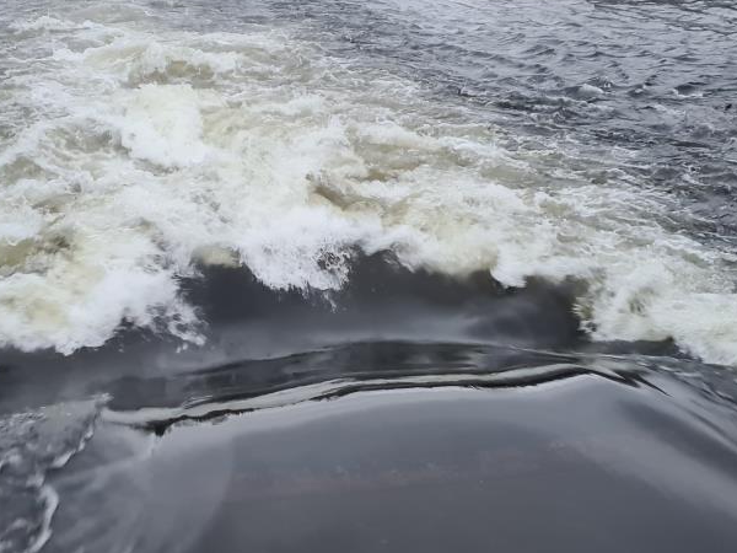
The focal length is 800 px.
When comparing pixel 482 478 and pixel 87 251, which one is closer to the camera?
pixel 482 478

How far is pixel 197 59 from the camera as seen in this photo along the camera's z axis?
9441 mm

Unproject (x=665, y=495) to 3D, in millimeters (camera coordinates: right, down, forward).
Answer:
(1185, 886, 3359)

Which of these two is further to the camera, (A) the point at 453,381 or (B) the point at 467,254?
(B) the point at 467,254

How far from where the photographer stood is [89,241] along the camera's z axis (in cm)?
521

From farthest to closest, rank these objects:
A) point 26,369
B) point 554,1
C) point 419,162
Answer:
point 554,1
point 419,162
point 26,369

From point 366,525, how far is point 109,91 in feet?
21.8

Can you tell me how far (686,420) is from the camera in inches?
151

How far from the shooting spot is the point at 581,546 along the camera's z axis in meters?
3.05

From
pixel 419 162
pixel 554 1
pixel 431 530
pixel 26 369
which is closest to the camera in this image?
pixel 431 530

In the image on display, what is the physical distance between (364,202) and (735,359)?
8.95 ft

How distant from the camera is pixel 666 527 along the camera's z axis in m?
3.18

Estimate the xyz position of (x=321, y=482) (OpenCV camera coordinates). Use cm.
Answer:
(-20, 85, 329)

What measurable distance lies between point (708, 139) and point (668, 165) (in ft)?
3.46

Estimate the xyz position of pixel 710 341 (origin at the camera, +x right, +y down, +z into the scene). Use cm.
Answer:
(186, 36, 461)

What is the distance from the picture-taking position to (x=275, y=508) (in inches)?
124

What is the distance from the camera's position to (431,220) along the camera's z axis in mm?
5780

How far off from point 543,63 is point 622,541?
8632 millimetres

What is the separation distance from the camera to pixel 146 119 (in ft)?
24.6

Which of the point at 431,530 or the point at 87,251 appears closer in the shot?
the point at 431,530

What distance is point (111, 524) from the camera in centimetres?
302

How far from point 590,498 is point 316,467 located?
1109mm

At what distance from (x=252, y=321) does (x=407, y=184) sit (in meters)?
2.18
